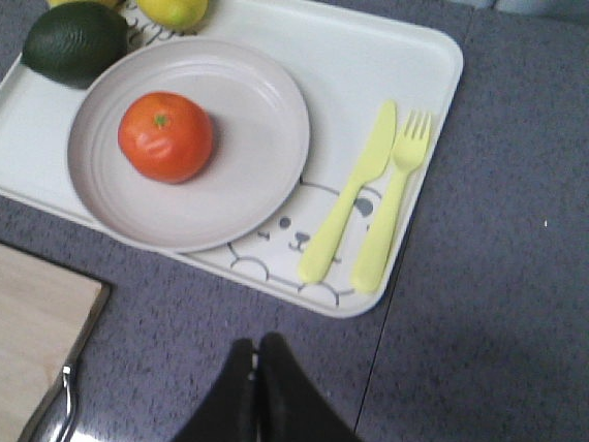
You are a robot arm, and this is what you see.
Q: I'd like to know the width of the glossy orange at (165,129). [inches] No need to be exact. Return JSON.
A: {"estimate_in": 3}
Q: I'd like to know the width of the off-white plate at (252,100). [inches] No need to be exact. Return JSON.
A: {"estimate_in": 8}
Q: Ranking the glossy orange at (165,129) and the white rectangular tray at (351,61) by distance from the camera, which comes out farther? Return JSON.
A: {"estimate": "white rectangular tray"}
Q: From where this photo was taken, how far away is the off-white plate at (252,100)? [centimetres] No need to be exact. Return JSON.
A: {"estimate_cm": 44}
